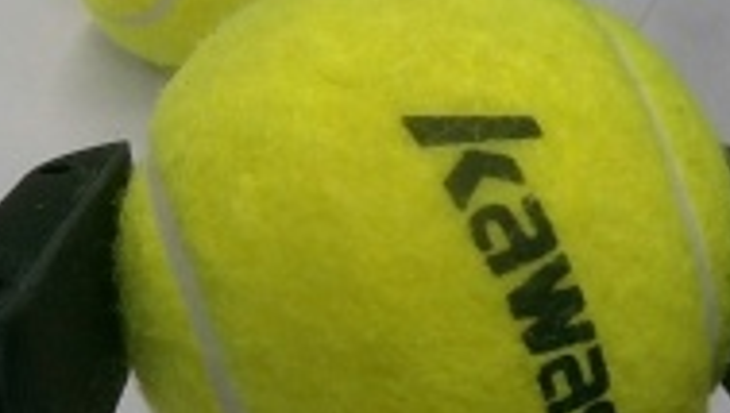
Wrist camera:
Query: Need the closer of point (697, 44) and point (164, 133) to the camera.
Result: Point (164, 133).
Query: Distance from camera: which is greater, point (662, 9) or the yellow tennis ball located at (422, 252)?
Result: Point (662, 9).
Query: Tell me the distance from the viewpoint to point (484, 113). Report lengths in mm.
Result: ~61 mm.
Query: Along the viewing direction, how far away is point (40, 55) (mm)?
Result: ~247 mm.
